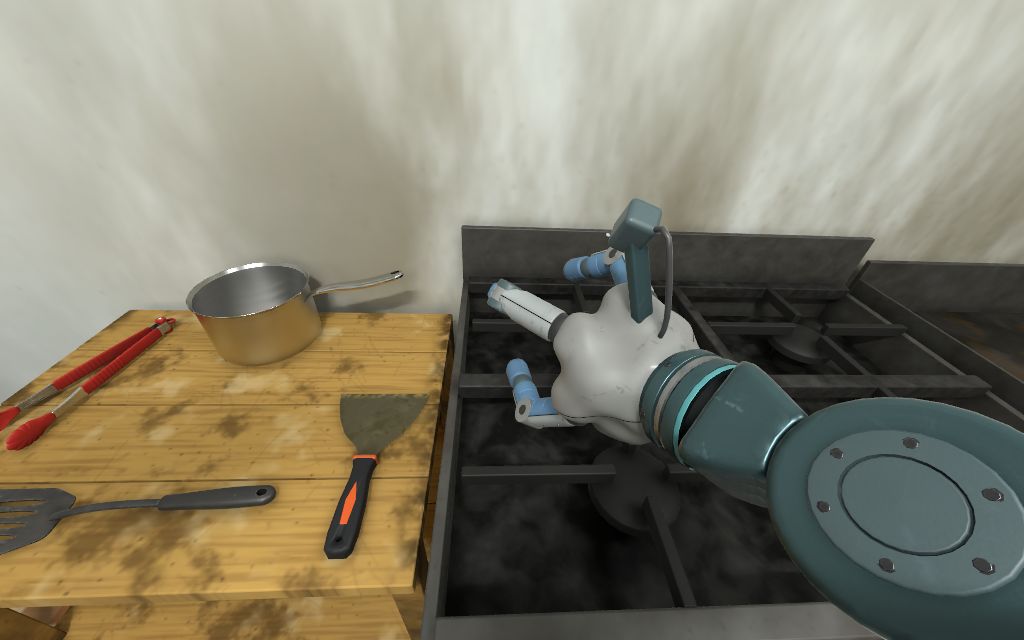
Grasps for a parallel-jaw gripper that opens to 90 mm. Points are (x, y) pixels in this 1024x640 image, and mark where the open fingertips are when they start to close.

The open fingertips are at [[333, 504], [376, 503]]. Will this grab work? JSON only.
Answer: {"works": true}

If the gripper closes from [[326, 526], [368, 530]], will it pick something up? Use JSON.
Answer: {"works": true}

